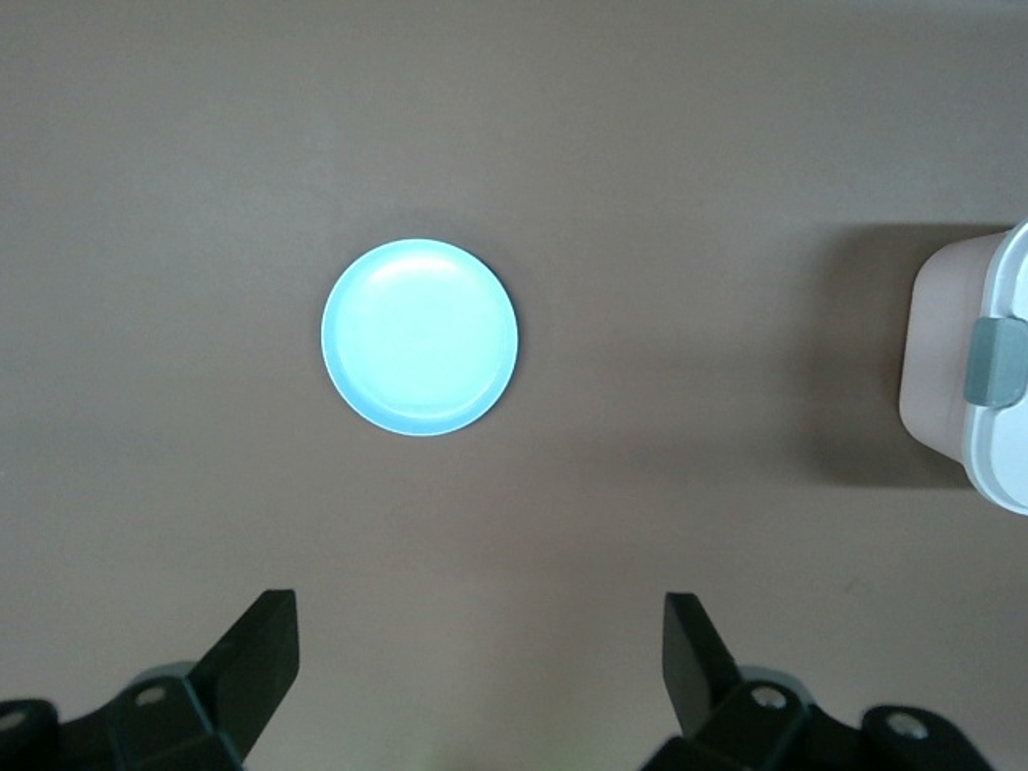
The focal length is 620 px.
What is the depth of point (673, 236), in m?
0.585
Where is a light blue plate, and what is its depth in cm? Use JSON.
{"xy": [420, 325], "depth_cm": 59.9}
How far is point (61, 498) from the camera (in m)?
0.641
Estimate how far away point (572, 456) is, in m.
0.625
